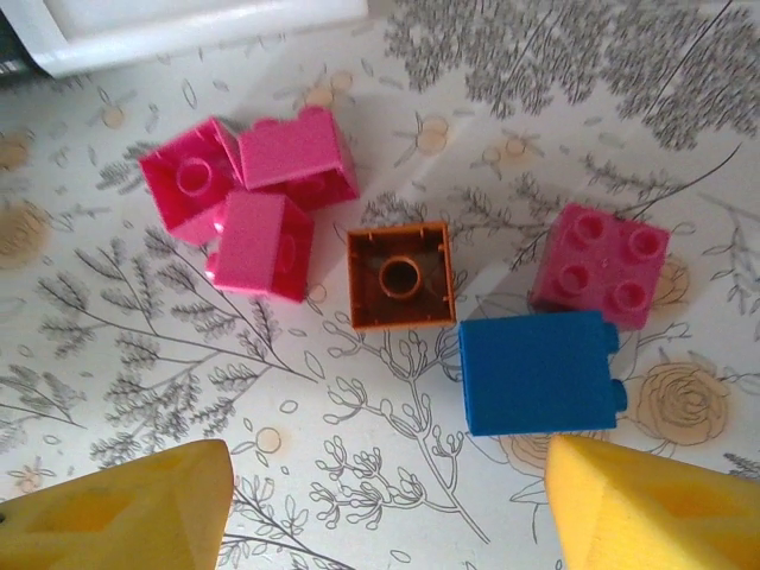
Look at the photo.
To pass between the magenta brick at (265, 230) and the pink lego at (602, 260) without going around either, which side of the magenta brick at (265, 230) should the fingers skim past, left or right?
right

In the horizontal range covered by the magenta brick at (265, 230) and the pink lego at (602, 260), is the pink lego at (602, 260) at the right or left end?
right

